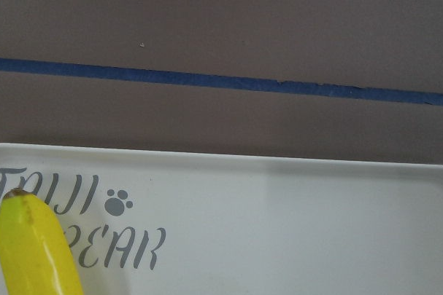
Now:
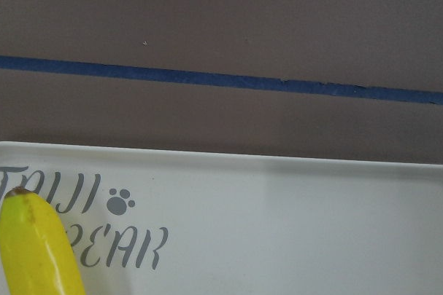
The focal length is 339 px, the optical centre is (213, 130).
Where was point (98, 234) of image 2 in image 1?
[96, 235]
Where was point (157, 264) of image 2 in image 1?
[155, 264]
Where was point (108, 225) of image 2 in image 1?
[106, 226]
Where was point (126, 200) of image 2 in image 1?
[124, 201]
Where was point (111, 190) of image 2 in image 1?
[109, 191]
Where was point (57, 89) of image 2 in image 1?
[55, 91]
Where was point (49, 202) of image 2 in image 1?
[48, 203]
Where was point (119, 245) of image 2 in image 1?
[117, 245]
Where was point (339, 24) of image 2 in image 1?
[334, 25]
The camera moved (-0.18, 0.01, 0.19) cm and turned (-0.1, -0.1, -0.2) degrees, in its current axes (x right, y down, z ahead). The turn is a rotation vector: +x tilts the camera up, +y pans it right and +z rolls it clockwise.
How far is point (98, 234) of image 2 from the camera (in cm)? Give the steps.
Match in image 1: (96, 235)
Lens distortion: small
Without the rotation = (96, 235) rotated by (0.1, 0.1, 0.2) degrees = (96, 234)
Shift in x = 96 − 98 = -2 px, too small to triangulate
Estimated depth ≈ 24.1 cm
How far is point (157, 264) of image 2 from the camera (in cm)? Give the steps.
Match in image 1: (155, 264)
Lens distortion: small
Without the rotation = (155, 264) rotated by (0.1, 0.1, 0.2) degrees = (155, 263)
Shift in x = 155 − 157 = -2 px, too small to triangulate
Estimated depth ≈ 24.1 cm
